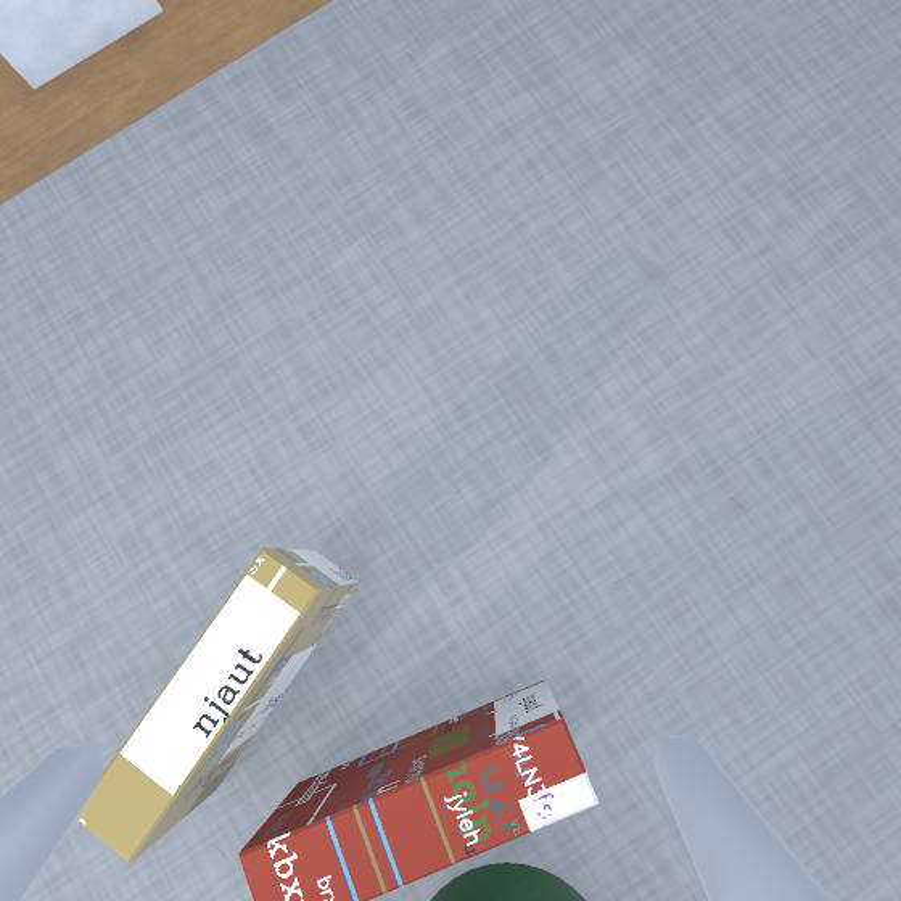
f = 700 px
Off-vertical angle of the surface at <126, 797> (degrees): 90
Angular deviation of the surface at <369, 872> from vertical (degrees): 90
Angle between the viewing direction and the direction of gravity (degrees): 9
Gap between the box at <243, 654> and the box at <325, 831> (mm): 20
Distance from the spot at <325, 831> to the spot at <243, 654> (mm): 46
